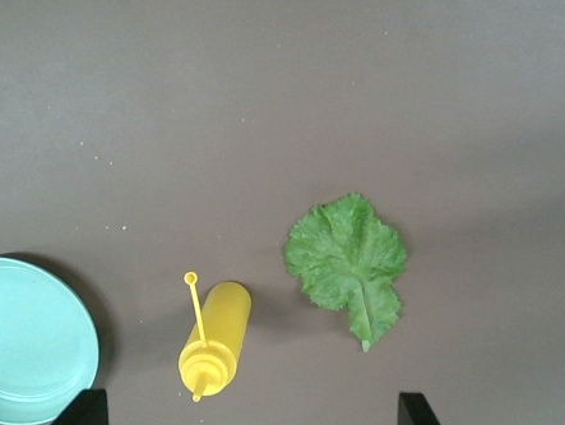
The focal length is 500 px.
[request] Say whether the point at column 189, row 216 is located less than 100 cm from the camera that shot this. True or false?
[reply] true
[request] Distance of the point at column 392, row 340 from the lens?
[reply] roughly 54.0 cm
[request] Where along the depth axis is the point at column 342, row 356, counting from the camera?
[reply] roughly 54.6 cm
